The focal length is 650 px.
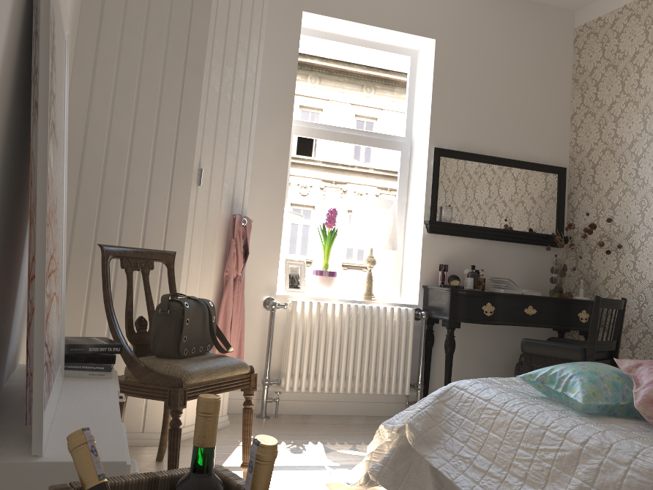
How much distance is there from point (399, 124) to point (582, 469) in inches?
122

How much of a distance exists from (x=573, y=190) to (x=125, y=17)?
3212mm

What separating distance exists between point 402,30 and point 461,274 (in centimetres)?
167

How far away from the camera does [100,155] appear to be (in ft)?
9.74

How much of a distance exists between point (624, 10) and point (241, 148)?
275 cm

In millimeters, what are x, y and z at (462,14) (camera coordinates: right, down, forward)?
(941, -1593, 4370)

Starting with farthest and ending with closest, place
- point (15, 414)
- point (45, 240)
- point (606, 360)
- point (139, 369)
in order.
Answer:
point (606, 360), point (139, 369), point (15, 414), point (45, 240)

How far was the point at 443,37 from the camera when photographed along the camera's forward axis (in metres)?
4.32

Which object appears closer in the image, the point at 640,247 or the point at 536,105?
the point at 640,247

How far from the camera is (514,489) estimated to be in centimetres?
196

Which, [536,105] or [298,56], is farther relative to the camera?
[536,105]

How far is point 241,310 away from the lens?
11.6 ft

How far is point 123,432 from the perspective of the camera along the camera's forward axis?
63.1 inches

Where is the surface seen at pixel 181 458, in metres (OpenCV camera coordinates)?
(-0.63, 0.93, 2.89)

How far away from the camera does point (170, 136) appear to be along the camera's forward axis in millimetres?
3075

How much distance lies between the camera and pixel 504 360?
444 centimetres

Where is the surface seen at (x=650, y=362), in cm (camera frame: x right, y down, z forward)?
(100, 36, 207)

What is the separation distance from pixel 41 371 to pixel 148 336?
139 centimetres

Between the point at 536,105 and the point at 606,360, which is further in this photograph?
the point at 536,105

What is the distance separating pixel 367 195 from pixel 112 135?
75.6 inches

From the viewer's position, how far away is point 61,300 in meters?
2.09

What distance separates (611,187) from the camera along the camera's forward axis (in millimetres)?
4243

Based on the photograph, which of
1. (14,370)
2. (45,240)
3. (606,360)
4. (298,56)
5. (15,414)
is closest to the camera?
(45,240)
